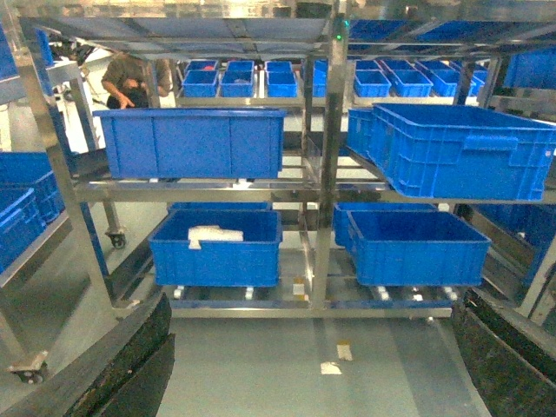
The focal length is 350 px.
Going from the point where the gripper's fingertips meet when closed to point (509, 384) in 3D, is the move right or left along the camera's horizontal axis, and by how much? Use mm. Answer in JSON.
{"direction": "right", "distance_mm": 43}

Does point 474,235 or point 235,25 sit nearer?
point 235,25

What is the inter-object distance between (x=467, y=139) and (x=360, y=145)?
0.578m

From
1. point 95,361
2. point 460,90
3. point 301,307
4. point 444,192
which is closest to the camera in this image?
point 95,361

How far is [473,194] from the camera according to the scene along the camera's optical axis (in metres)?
0.783

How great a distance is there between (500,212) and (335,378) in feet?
3.248

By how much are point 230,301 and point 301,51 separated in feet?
2.798

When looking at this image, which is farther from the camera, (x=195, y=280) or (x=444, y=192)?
(x=195, y=280)

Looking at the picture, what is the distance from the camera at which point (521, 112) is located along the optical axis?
1.291m

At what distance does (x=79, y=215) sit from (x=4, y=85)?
18.55 inches

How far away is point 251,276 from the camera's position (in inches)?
45.83

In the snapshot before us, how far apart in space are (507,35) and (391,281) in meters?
0.772

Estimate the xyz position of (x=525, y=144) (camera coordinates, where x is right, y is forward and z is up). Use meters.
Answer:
(0.495, 0.730, 0.154)

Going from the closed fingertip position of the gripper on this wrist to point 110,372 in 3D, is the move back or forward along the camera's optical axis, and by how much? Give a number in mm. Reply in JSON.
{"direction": "back", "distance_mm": 29}

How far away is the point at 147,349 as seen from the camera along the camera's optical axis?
0.282 ft

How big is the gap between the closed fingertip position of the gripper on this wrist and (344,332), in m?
1.343

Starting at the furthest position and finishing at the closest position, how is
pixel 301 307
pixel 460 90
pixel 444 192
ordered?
pixel 460 90 > pixel 301 307 > pixel 444 192

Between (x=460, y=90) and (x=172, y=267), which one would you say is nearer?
(x=172, y=267)

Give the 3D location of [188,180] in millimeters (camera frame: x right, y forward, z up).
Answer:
(-265, 942, 102)

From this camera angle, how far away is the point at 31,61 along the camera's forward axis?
0.753 meters

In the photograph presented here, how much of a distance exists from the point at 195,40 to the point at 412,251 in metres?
0.907

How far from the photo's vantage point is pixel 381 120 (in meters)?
0.976

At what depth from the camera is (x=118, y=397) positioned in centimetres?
7.5

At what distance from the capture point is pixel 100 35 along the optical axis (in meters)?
0.892

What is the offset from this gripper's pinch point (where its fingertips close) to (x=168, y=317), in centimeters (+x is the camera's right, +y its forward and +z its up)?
(-4.3, 0.1, -0.6)

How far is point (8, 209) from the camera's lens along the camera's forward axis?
1.067m

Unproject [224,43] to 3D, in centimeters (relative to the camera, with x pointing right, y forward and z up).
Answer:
(-17.5, 97.7, 49.1)
